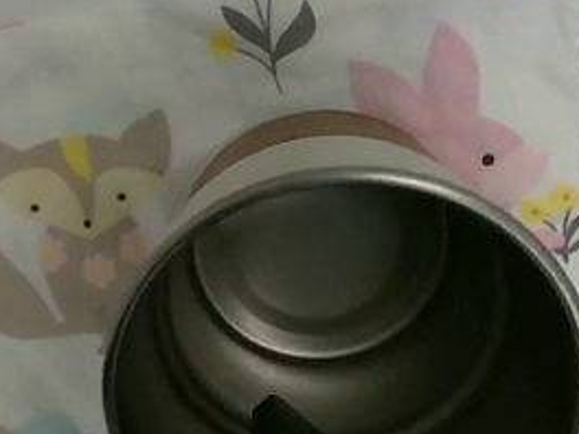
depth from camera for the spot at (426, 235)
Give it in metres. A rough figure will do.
0.21
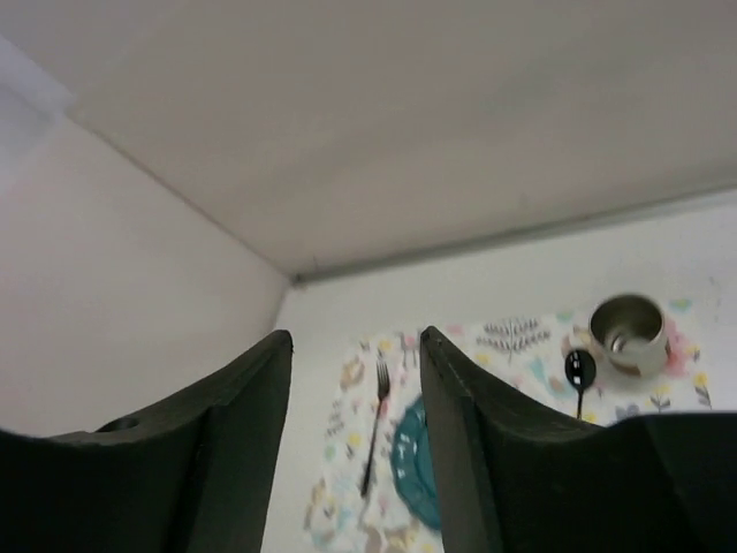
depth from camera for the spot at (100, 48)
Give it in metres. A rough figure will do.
0.68
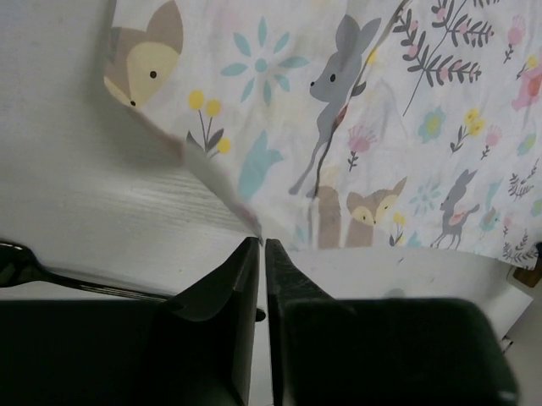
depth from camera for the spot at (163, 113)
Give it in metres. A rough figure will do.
0.14
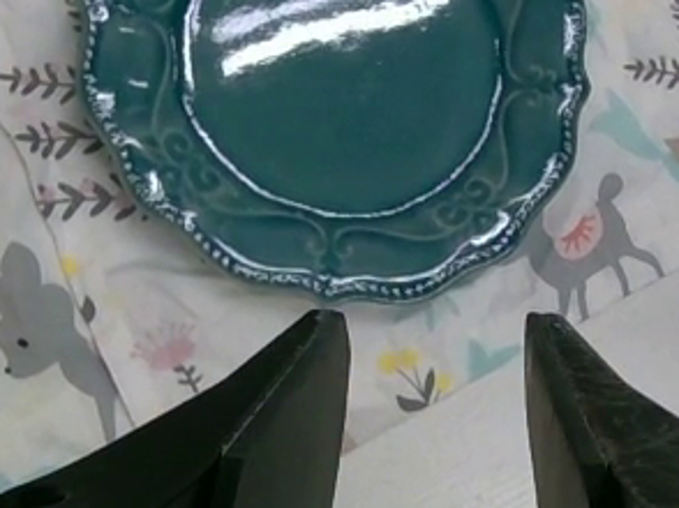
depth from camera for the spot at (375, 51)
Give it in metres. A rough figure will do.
0.38
